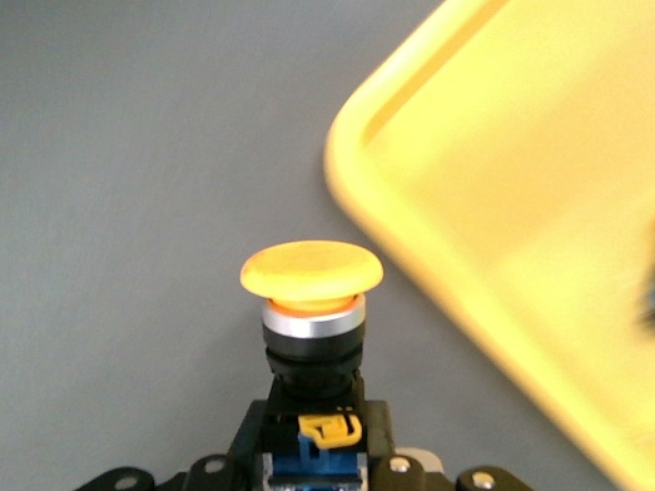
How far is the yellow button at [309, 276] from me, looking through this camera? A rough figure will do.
about 13 cm
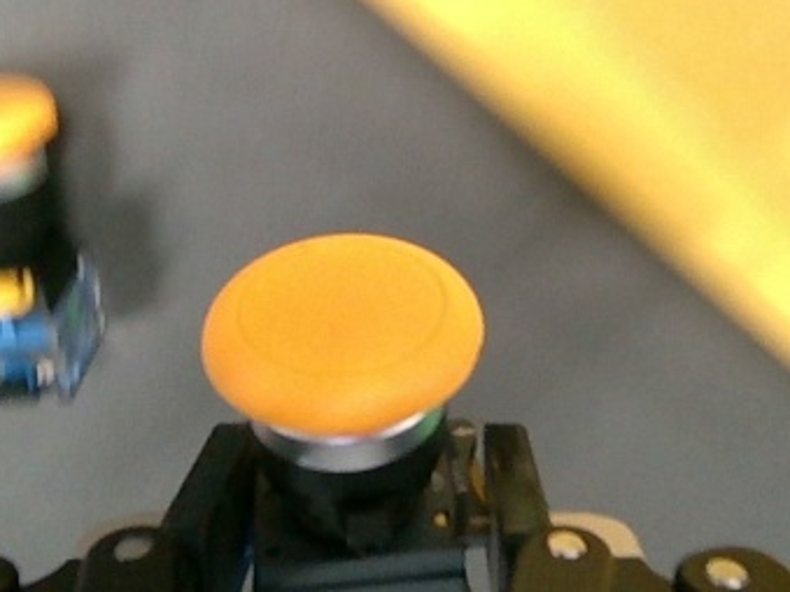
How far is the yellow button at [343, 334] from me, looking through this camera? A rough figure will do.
about 13 cm
